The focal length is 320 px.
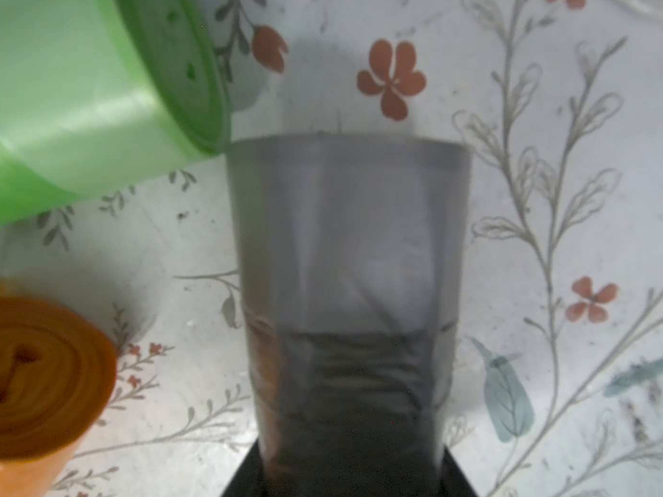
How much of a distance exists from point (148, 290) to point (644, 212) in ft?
0.46

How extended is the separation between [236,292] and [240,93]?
0.05 metres

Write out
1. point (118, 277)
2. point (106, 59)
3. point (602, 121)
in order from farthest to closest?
1. point (118, 277)
2. point (602, 121)
3. point (106, 59)

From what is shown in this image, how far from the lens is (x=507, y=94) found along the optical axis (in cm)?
7.8

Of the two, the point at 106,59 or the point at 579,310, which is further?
the point at 579,310

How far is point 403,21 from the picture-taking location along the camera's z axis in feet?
0.26

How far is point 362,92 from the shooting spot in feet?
0.27

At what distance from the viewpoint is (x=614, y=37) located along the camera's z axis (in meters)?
0.07

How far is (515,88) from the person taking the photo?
0.255 ft

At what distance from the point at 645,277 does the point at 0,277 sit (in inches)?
7.32

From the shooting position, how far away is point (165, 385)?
0.10 meters

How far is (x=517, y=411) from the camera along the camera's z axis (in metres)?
0.09

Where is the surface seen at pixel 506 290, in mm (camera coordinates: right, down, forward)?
(50, 11, 87)

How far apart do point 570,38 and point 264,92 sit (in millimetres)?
76

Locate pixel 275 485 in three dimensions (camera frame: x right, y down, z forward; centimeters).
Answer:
(-1.1, 4.6, 6.7)

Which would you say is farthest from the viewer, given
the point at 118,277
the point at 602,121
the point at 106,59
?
the point at 118,277

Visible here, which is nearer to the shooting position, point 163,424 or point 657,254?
point 657,254

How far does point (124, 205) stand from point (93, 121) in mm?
42

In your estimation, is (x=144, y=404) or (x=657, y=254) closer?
(x=657, y=254)

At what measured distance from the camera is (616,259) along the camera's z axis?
8.3 cm

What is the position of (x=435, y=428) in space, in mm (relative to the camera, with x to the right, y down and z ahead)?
(21, 33, 61)

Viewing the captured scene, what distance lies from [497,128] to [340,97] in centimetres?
4.1

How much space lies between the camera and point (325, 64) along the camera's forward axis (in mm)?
81
